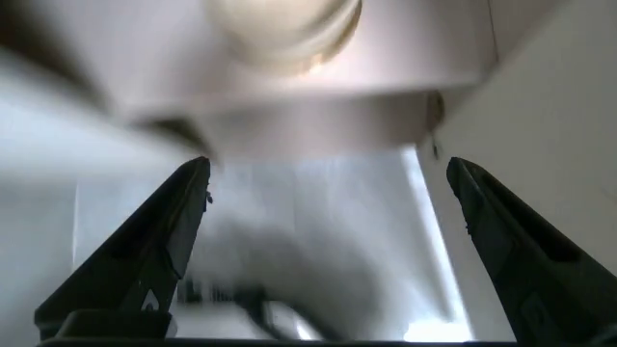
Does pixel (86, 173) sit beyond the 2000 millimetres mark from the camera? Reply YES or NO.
NO

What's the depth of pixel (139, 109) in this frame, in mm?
approx. 337 millimetres

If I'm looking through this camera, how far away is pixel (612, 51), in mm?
approx. 206 millimetres

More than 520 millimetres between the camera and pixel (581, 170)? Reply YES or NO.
NO

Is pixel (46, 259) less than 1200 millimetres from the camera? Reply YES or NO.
YES

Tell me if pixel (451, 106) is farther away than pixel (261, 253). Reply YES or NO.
NO

